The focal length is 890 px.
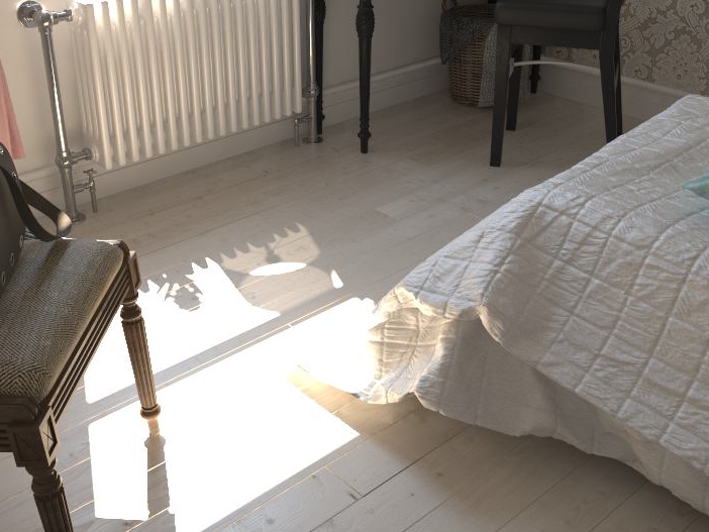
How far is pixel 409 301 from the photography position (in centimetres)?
188

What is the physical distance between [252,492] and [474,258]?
0.62 m

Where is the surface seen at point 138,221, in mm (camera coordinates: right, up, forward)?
(-673, 138, 2760)

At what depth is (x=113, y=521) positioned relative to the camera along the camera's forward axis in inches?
66.5

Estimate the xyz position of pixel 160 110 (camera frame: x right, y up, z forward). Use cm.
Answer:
(-61, 49, 275)

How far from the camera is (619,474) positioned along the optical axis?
181 cm

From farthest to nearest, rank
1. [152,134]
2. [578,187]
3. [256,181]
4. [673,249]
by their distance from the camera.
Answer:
[256,181] → [152,134] → [578,187] → [673,249]

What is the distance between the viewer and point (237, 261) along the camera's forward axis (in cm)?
254

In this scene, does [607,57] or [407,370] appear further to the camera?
[607,57]

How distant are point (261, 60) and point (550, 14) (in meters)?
0.96

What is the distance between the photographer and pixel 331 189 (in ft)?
9.75

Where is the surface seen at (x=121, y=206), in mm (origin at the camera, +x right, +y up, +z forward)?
(-753, 192, 2853)

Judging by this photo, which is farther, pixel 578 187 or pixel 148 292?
pixel 148 292

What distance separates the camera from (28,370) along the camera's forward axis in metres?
1.30

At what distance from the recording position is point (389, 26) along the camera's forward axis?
354cm

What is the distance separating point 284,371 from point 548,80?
225 centimetres

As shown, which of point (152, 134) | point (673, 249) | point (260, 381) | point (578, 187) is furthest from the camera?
point (152, 134)

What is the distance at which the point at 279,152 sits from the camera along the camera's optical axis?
3249mm

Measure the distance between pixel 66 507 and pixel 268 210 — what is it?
1.56 m

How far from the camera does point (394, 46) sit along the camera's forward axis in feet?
11.8

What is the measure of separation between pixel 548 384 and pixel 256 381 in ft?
2.21

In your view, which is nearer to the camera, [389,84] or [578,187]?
[578,187]

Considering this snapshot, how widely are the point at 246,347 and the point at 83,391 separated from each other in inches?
15.4
